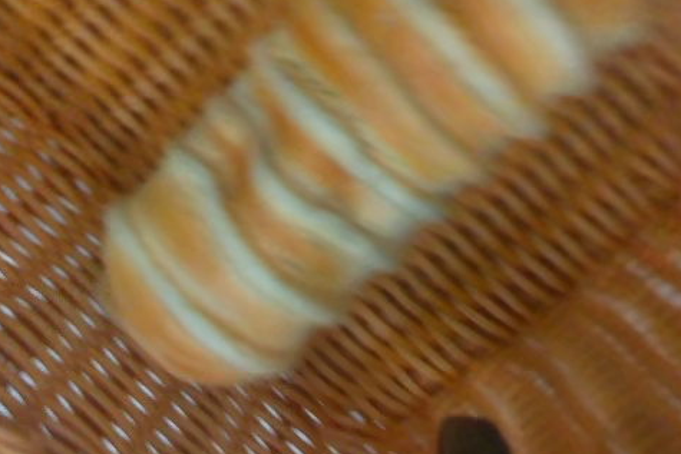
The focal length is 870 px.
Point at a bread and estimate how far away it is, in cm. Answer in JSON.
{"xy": [323, 198], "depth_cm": 20.3}
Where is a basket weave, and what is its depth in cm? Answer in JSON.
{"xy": [9, 272], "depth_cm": 21.3}
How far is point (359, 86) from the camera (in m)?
0.194
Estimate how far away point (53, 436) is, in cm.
19.6
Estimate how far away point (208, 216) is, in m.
0.210
